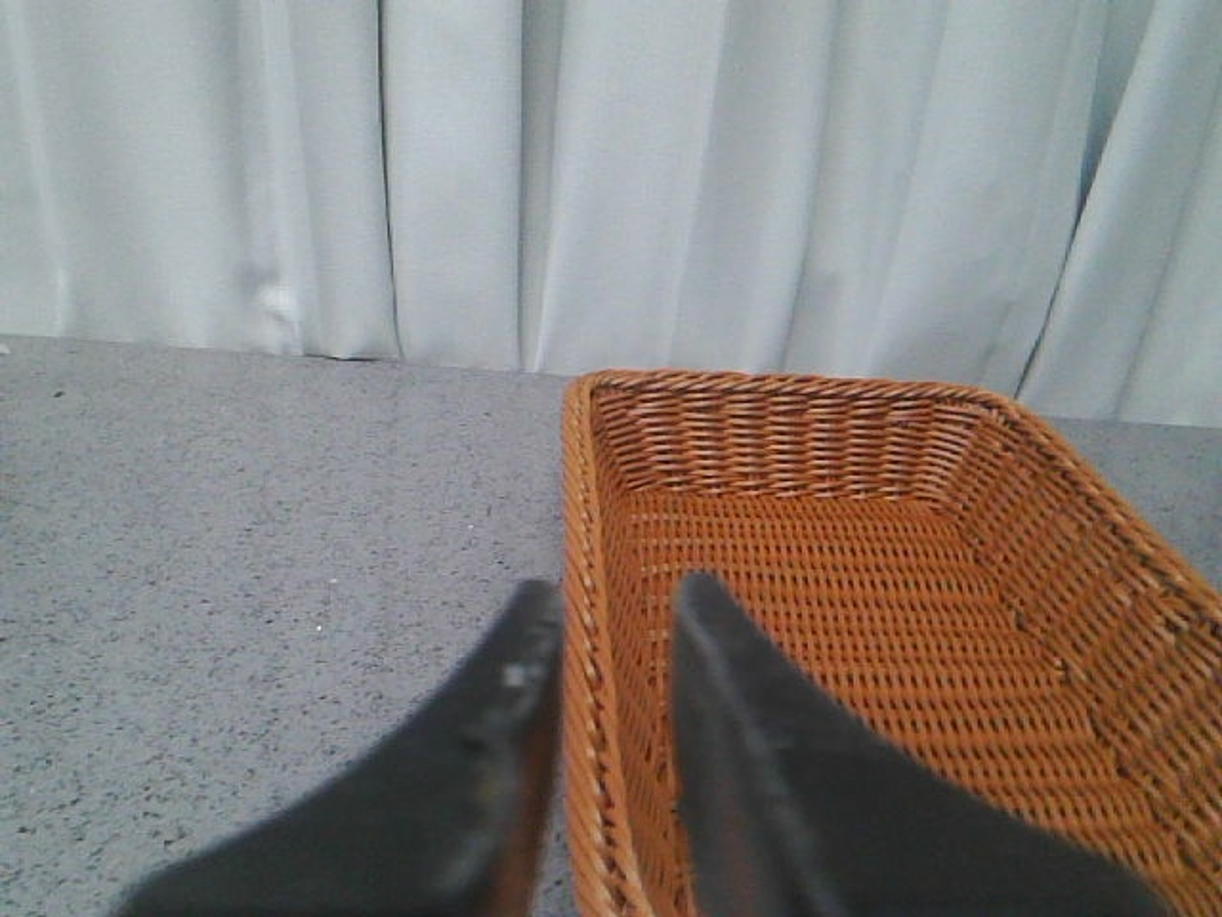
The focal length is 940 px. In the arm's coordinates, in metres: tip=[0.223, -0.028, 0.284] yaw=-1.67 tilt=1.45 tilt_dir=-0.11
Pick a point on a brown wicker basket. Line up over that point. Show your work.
Brown wicker basket: at (913, 535)
Where the gripper would land: below the picture
Error right in the picture ≈ 0.178 m
Error up in the picture ≈ 0.303 m
Picture right, in the arm's axes = (cos(yaw), sin(yaw)) = (cos(-1.67), sin(-1.67)) = (-0.099, -0.995)
Picture up, in the arm's axes = (-sin(yaw), cos(yaw)) = (0.995, -0.099)
Move = error right × picture right + error up × picture up = 0.178 × (-0.099, -0.995) + 0.303 × (0.995, -0.099) = (0.284, -0.207) m
Goal = tip + move = (0.223, -0.028) + (0.284, -0.207) = (0.507, -0.235) m
Distance to move = √(0.284² + (-0.207)²) = 0.351 m
Lined up before moving (within 0.02 m)? 0.351 ≥ 0.02, so no
